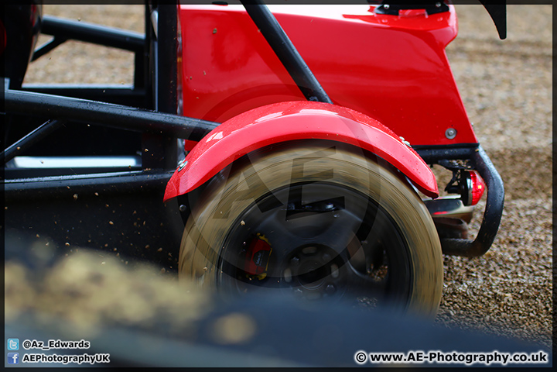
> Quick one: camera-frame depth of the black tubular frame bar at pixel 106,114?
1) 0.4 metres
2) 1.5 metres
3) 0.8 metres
2
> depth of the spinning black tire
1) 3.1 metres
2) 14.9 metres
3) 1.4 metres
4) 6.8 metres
3
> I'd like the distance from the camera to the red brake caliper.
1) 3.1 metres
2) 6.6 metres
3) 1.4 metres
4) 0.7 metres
3
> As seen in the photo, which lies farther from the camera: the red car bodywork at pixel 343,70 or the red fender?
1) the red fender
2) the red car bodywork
2
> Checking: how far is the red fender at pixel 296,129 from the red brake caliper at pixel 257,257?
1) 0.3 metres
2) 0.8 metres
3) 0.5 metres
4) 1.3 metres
1
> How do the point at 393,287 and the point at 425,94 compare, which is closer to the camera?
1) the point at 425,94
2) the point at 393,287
2
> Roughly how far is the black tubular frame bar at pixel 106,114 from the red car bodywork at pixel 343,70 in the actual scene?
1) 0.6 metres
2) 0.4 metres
1
